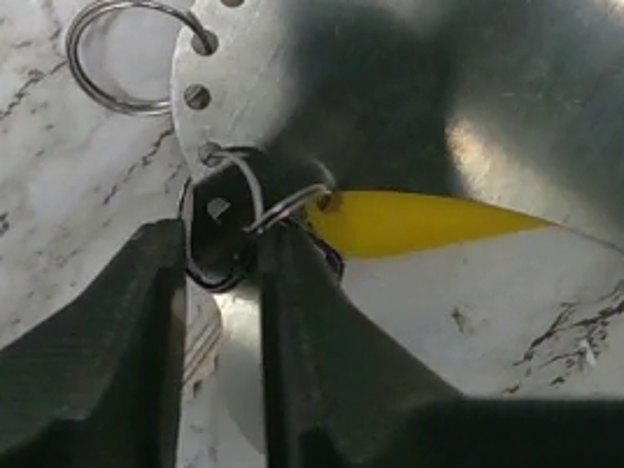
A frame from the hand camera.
**Question:** Would the spot at <143, 401> be farther from the viewpoint than the spot at <532, 383>? (yes/no)
**Answer:** no

**Question:** From this vantage point, how far off is the spot at <376, 124>? Use a full sentence.
**Answer:** The range from the camera to the spot at <376, 124> is 15.1 cm.

**Question:** What's the spatial distance between the spot at <143, 401> and the spot at <611, 369>? Use a full sentence.
**Answer:** The distance separating the spot at <143, 401> and the spot at <611, 369> is roughly 9.9 cm.

**Question:** camera to the spot at <611, 369> distance pls
Use a full sentence.
**Answer:** Measured from the camera, the spot at <611, 369> is 16.6 cm away.

**Question:** Please give distance of the spot at <539, 355> from the spot at <133, 40>. Use a full sentence.
**Answer:** As the crow flies, the spot at <539, 355> to the spot at <133, 40> is 8.9 cm.

**Question:** How far does the spot at <539, 355> lie from the point of view of this shot? Use a full sentence.
**Answer:** The estimated depth of the spot at <539, 355> from the camera is 16.6 cm.

**Question:** The spot at <520, 164> — depth? Use a full sentence.
**Answer:** The spot at <520, 164> lies at roughly 15.2 cm from the camera.

**Question:** Give me the depth of the spot at <133, 40>. Use a full sentence.
**Answer:** In this image, the depth of the spot at <133, 40> is roughly 15.0 cm.

